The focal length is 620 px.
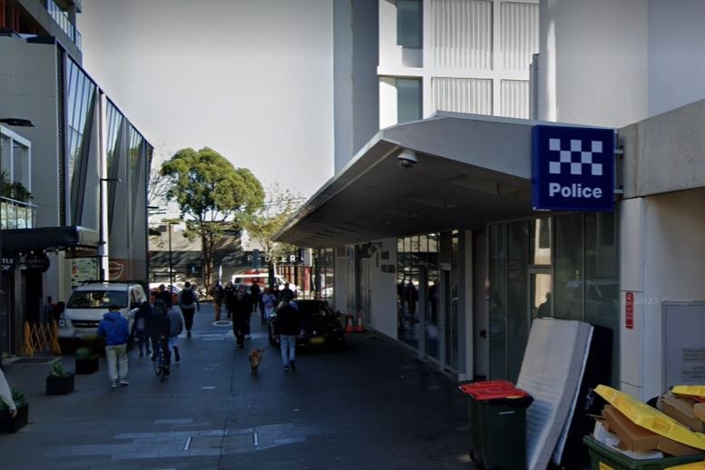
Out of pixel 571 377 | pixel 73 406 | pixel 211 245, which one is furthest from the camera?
pixel 211 245

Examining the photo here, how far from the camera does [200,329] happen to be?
23.6m

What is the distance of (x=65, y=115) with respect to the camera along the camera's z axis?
78.2 feet

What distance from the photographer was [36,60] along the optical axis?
22375 millimetres

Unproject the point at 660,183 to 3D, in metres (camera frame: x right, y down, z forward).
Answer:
(2.92, -0.49, 5.89)

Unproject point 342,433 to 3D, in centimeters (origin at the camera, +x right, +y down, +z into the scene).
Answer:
(-14, 269, 841)

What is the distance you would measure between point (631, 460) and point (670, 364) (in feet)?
5.56

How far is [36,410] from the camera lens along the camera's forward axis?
33.5ft

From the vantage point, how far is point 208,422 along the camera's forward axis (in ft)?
30.6

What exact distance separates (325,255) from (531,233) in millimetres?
24446

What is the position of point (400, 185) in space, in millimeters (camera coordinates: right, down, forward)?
(654, -672, 8422)

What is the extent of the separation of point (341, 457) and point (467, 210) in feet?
13.5

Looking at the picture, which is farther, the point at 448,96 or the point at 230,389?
the point at 448,96

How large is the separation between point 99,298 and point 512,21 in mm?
20328

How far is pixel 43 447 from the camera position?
796cm

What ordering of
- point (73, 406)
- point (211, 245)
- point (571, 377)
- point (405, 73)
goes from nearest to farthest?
point (571, 377), point (73, 406), point (405, 73), point (211, 245)

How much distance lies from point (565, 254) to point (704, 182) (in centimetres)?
284

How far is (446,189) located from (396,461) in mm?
3387

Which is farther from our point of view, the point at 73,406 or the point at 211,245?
the point at 211,245

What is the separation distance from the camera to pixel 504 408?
6.43 m

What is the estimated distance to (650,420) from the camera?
4891 mm

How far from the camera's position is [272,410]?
995 centimetres

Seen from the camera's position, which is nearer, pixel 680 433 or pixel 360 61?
pixel 680 433
